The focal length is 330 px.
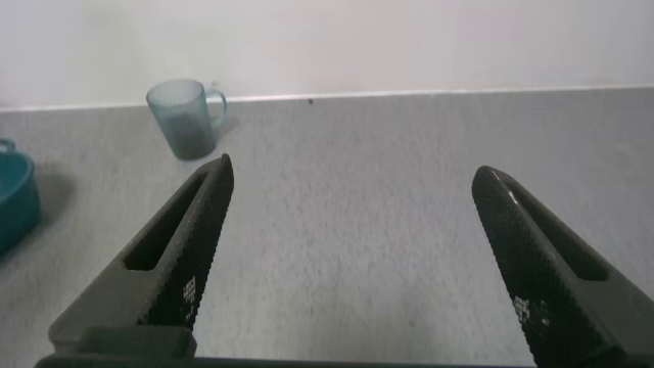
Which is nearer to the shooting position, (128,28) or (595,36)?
(128,28)

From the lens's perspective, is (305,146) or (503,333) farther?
(305,146)

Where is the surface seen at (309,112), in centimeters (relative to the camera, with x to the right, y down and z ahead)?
(-3.1, -15.0, 66.8)

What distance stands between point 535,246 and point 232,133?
59.0 centimetres

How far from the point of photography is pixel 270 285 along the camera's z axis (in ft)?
1.304

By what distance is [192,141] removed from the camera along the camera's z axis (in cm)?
53.3

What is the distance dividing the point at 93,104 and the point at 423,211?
0.681 m

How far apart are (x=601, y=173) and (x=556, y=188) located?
3.89 inches

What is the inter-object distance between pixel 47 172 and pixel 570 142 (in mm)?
910

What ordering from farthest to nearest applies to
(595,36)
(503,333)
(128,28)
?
(595,36) > (128,28) > (503,333)

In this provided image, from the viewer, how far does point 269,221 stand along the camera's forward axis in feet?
1.534

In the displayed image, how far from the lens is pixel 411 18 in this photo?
2.020 feet

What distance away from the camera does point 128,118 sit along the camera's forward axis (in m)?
0.659

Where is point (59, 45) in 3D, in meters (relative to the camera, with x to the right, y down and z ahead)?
(-0.482, -0.259, 0.597)

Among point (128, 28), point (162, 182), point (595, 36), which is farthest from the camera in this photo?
point (595, 36)

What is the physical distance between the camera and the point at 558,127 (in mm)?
633

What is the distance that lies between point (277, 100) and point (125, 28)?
300 millimetres

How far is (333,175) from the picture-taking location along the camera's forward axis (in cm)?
53.6

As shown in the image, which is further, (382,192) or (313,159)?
(313,159)

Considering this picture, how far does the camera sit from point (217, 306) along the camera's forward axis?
1.243 ft

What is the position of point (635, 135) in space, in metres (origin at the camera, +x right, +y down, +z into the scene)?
(0.580, -0.098, 0.613)

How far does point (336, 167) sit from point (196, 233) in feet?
1.532

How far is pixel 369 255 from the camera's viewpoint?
0.428 m
